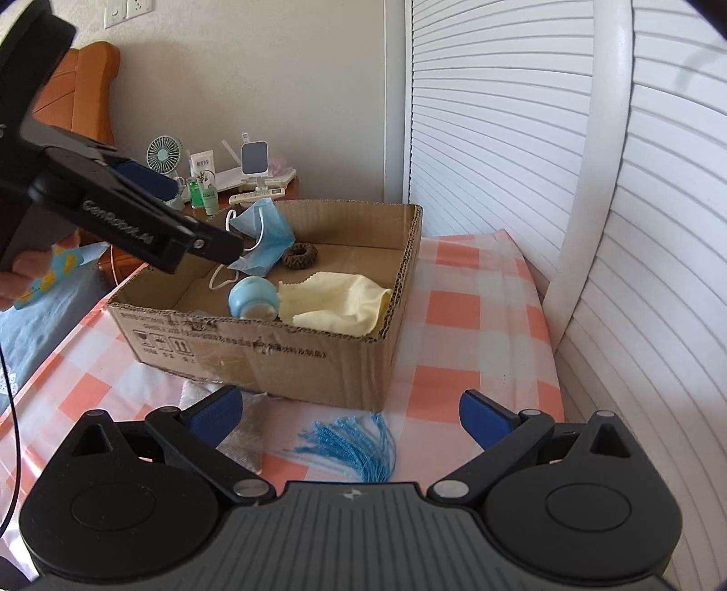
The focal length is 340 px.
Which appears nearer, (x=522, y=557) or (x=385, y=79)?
(x=522, y=557)

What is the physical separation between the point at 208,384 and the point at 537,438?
0.26 metres

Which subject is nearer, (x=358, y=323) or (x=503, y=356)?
(x=358, y=323)

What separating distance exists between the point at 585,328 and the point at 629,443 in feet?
0.89

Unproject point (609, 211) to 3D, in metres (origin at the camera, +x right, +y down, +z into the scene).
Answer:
(0.230, -0.090, 0.231)

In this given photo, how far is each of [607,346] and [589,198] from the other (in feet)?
0.46

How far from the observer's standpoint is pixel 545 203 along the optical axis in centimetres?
37.4

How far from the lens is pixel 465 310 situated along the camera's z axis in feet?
1.09

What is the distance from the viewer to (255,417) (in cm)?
23.0

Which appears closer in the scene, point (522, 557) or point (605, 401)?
point (522, 557)

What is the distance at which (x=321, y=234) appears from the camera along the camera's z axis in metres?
0.43

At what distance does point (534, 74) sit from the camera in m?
0.32

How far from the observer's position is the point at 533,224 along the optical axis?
1.343 feet

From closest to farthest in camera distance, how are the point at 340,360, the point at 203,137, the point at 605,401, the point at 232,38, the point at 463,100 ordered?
the point at 340,360 → the point at 605,401 → the point at 463,100 → the point at 232,38 → the point at 203,137

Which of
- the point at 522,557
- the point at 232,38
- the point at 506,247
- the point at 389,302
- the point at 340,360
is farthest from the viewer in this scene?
the point at 232,38

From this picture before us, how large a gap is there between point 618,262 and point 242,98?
3.160 feet

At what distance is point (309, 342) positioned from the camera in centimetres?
20.5

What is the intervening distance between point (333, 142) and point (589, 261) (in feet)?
2.77

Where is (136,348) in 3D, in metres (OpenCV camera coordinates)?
(-0.205, 0.035, 0.271)

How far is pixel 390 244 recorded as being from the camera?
418mm

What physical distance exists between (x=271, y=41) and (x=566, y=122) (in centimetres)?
81.6

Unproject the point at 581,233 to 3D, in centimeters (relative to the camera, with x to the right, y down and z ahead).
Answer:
(22.4, -7.6, 27.3)

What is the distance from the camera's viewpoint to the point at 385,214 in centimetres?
39.6
